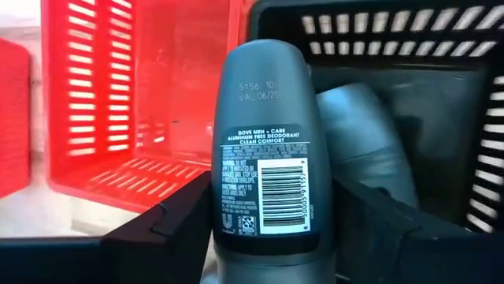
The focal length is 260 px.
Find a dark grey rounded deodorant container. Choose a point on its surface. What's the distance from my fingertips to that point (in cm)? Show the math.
Where the fingertips would meet: at (275, 184), depth ≈ 10.9 cm
Dark grey rounded deodorant container: at (264, 150), depth ≈ 7.9 cm
Forward = object depth − fingertip depth = 7.9 − 10.9 = -3.0 cm
Right of the fingertips ≈ -0.6 cm
Down from the fingertips ≈ -1.6 cm
Total distance = √(forward² + right² + down²) = √((-3.0)² + (-0.6)² + (-1.6)²) = 3.5 cm
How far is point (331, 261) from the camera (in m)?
0.083
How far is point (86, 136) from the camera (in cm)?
16.3
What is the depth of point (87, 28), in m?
0.158
